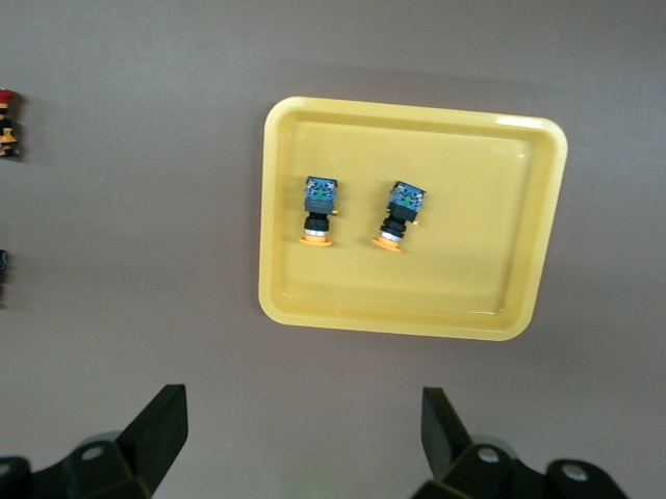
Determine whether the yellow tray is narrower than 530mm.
yep
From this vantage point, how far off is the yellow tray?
approx. 505mm
